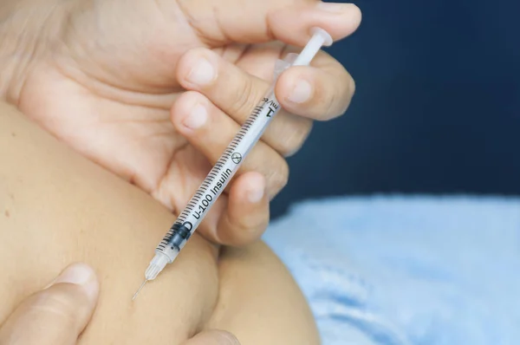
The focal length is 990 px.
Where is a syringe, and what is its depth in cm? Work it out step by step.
Pixel: (229, 163)
Edges: (133, 298), (320, 30)
Apparent size = sqrt((320 - 133)^2 + (298 - 30)^2) = 327 px
Real size: about 10.3 cm
Depth = focal length * real size / apparent size = 990 * 10.3 / 327 = 31.2 cm
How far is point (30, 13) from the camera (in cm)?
34.8
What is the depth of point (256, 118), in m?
0.317
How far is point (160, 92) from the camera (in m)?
0.345
